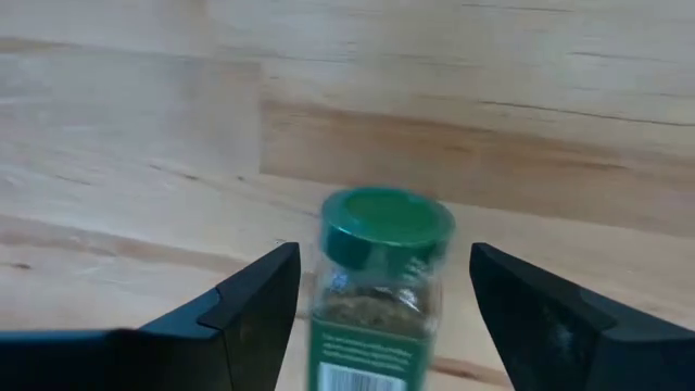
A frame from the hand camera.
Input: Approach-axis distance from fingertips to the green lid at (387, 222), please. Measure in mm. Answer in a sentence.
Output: The green lid at (387, 222) lies ahead of the gripper tips, along the gripper axis, by 10 mm.
